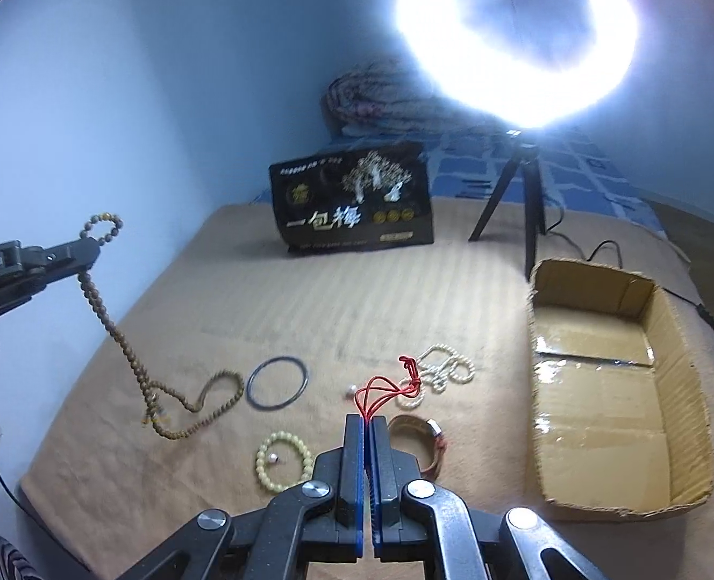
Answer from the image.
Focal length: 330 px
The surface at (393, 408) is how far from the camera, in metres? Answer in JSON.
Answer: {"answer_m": 0.292}
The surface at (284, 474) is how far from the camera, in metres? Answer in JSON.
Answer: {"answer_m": 0.257}
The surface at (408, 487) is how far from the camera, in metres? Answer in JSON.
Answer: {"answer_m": 0.071}
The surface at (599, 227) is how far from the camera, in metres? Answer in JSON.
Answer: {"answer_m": 0.469}
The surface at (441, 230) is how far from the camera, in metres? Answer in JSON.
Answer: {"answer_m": 0.521}
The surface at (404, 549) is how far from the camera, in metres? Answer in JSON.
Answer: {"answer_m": 0.057}
